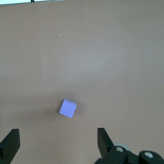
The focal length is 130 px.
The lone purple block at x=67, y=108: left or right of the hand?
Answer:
Right
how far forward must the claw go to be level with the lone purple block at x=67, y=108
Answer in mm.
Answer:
412 millimeters
